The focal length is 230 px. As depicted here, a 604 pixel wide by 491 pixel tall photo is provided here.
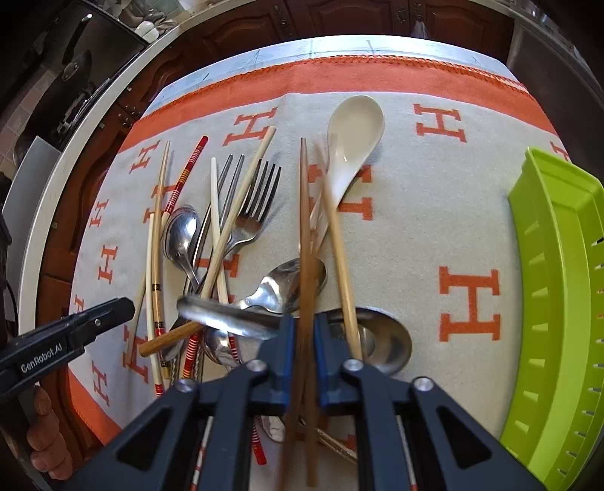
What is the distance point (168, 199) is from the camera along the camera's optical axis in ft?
0.637

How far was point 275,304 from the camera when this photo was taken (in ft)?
0.435

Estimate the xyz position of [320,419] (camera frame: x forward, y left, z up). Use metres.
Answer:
(0.114, -0.011, -0.095)

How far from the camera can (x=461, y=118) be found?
142 mm

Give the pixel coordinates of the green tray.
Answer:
[559,287]

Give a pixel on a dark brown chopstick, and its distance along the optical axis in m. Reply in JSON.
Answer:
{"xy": [304, 212], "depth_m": 0.147}

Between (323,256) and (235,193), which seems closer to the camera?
(323,256)

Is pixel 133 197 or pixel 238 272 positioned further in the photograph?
pixel 133 197

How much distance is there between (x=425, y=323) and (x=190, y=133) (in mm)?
294

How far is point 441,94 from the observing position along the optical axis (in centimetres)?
15.3

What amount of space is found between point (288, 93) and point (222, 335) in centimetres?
22.8

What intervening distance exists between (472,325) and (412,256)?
0.193 feet

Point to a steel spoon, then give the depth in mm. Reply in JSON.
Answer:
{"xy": [287, 283], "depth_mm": 134}

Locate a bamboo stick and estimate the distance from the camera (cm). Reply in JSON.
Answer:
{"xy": [340, 246], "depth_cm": 13.7}

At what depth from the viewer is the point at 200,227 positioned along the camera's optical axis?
0.549 ft

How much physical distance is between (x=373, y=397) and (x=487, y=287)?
4.24 inches

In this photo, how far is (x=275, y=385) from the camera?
0.071 meters

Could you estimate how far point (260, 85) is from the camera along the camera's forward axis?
0.213 m

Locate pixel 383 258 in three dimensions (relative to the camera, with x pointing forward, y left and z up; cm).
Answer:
(13.2, -4.8, 0.1)

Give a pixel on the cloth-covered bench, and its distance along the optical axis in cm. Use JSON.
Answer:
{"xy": [434, 212], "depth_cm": 13.0}

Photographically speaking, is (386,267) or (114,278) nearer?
(386,267)

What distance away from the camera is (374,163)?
149 millimetres
